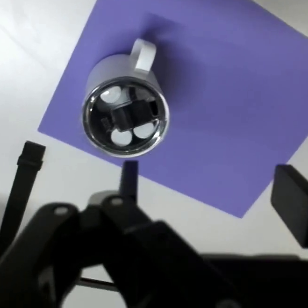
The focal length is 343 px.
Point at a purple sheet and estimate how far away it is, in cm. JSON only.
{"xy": [236, 102], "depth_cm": 44.2}
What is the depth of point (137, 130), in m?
0.348
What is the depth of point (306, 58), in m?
0.424
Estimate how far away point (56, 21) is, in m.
0.380
